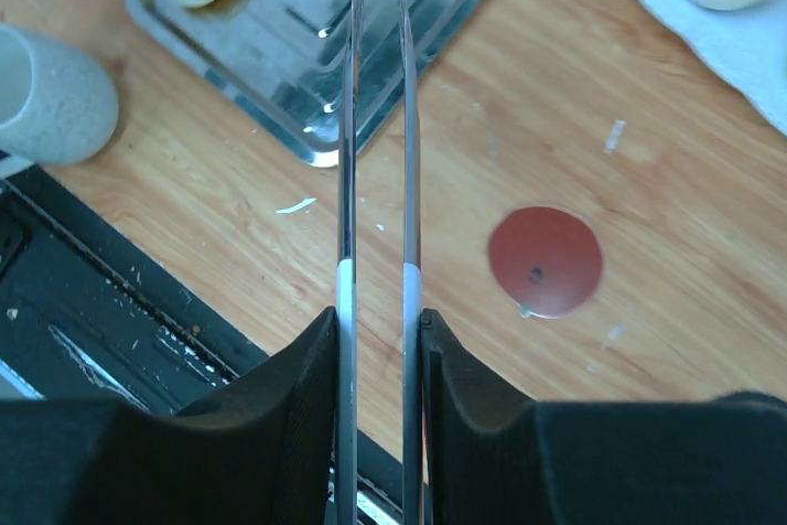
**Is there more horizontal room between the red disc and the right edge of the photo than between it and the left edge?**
no

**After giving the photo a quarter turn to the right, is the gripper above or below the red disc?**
above

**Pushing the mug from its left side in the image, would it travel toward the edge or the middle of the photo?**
the middle

